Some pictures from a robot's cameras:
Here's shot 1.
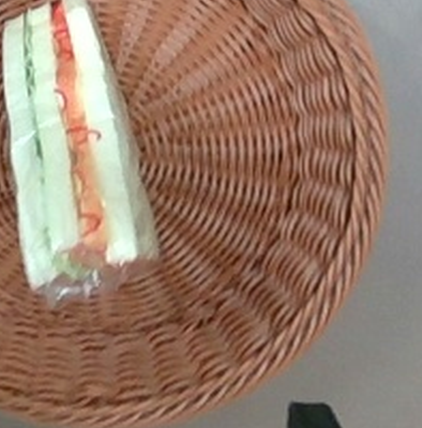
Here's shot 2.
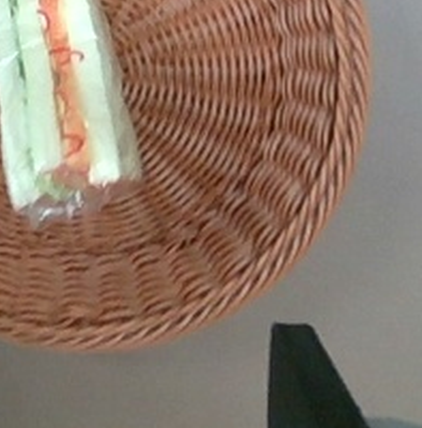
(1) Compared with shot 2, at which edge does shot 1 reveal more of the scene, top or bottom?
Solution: Top
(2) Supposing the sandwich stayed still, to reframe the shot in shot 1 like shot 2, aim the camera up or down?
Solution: Down
